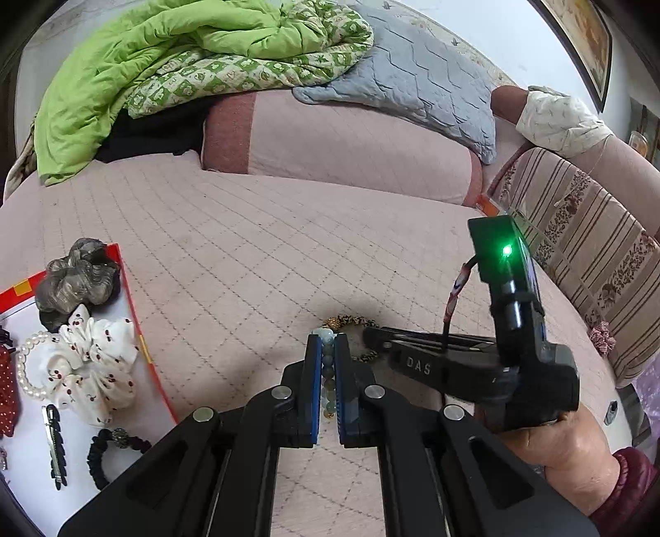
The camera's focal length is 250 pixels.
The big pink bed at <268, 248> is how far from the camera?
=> 0.298 meters
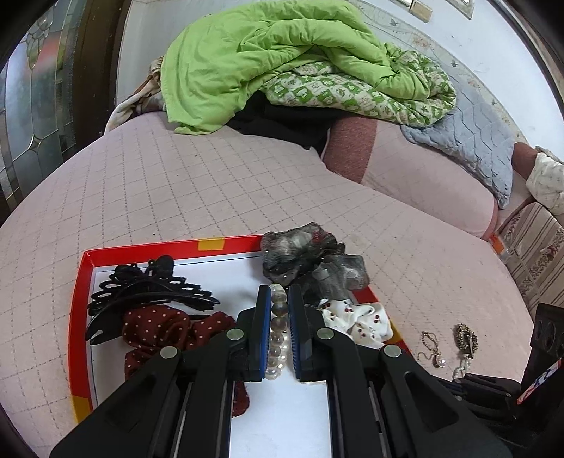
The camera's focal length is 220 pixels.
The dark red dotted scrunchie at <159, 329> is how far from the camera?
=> 0.114 meters
